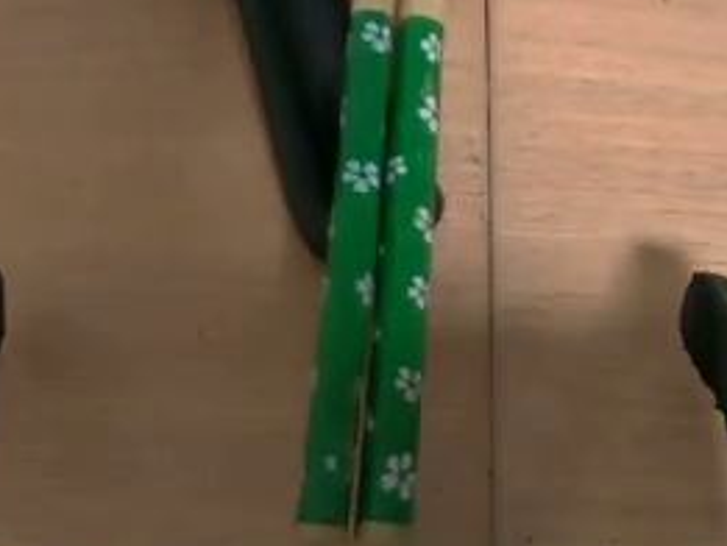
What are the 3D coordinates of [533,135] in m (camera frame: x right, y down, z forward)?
(0.030, -0.024, 0.166)

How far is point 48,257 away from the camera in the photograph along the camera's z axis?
0.150m

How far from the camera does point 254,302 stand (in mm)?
152

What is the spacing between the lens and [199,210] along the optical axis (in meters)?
0.155

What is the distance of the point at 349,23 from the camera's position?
154 millimetres

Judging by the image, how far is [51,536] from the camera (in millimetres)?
135

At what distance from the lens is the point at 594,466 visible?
0.149 meters

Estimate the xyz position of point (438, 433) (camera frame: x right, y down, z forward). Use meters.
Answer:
(0.012, 0.026, 0.148)

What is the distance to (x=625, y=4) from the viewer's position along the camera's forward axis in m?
0.175

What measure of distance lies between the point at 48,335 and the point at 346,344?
0.051 metres

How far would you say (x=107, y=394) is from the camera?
14.4 cm

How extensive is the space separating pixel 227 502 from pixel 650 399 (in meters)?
0.072

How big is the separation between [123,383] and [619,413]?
3.22 inches

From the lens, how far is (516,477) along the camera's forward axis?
14.7 cm

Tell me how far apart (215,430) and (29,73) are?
0.235ft

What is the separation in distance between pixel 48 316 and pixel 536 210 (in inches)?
3.35

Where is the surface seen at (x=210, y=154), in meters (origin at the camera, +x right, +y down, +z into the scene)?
(-0.027, -0.021, 0.158)

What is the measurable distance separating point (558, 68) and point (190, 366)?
8.5 cm
